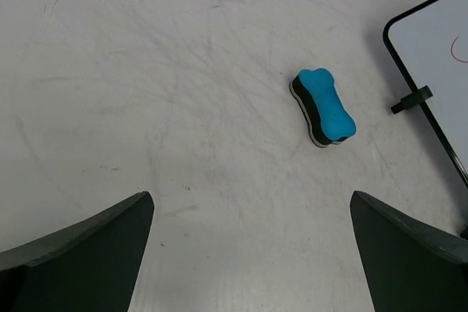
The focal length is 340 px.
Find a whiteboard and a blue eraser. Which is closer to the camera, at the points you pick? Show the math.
Whiteboard: pixel (461, 44), depth ≈ 35.5 cm
Blue eraser: pixel (332, 125), depth ≈ 29.9 cm
Comparison: 29.9 < 35.5
Closer to the camera: blue eraser
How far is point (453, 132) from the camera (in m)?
0.34
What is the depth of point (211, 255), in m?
0.24
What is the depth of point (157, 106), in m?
0.26
